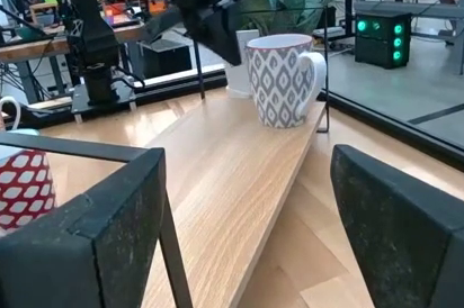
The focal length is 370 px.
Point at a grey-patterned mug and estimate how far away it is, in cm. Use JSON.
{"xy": [286, 68], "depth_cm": 41.8}
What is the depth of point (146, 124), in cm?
64.1
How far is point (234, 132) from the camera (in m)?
0.462
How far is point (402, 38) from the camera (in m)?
3.005
